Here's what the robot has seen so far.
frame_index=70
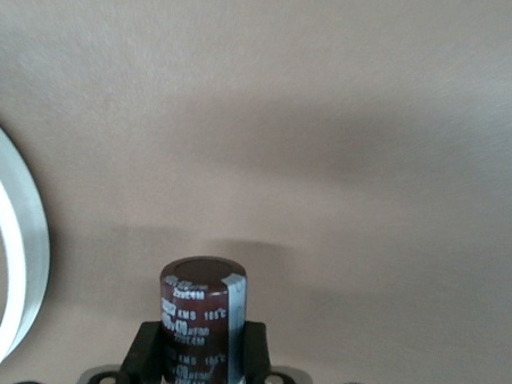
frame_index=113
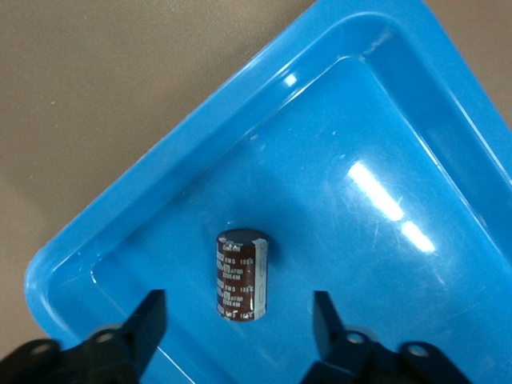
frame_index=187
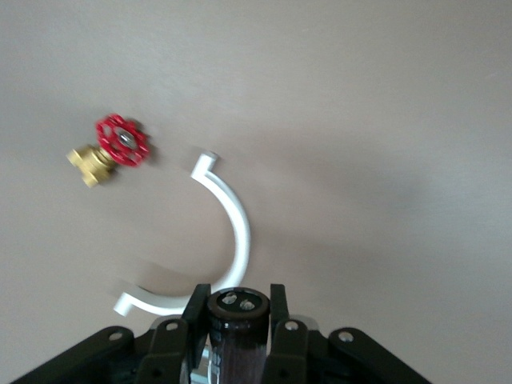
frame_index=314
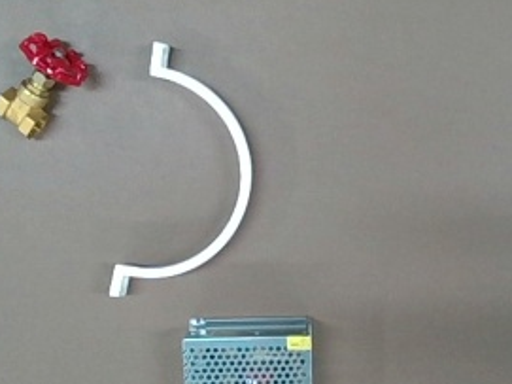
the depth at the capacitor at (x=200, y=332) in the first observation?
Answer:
Around 14.1 cm.
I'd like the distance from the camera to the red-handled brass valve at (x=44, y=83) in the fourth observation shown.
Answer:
About 56.6 cm.
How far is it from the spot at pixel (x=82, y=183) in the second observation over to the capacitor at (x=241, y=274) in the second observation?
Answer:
The distance is about 11.5 cm.
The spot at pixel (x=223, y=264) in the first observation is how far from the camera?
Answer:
I'd estimate 16.1 cm.
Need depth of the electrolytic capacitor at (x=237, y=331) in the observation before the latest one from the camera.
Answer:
About 12.8 cm from the camera.
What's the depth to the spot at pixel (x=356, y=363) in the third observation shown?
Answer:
It's 9.6 cm away.
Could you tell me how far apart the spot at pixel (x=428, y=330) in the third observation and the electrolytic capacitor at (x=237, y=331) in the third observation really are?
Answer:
About 30.9 cm apart.
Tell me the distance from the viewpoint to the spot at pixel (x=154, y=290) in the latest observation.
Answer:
It's about 59.6 cm away.
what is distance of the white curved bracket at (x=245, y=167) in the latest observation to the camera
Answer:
Estimated at 56.1 cm.
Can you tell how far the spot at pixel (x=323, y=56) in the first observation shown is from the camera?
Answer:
It's 18.0 cm away.
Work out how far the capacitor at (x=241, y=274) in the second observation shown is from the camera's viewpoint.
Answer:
That's 16.1 cm.
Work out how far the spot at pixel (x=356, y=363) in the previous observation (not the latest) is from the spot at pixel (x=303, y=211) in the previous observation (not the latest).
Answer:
About 22.7 cm apart.
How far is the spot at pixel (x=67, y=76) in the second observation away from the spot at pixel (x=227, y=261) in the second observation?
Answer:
They're about 14.0 cm apart.
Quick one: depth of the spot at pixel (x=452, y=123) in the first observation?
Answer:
It's 18.6 cm away.
